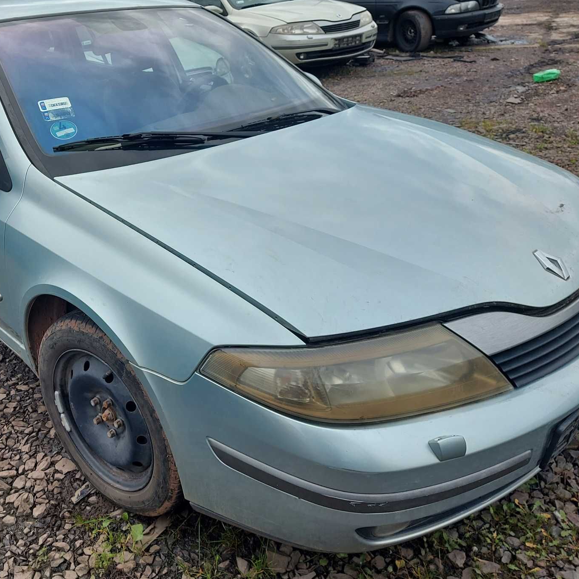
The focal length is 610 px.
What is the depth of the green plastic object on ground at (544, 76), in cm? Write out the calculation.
Endpoints: (532, 78), (560, 73)
Physical size ~ 33.0 cm
Apparent size = sqrt((560 - 532)**2 + (78 - 73)**2) = 28 px
Depth = focal length * physical size / apparent size = 610 * 33.0 / 28 = 718.9 cm
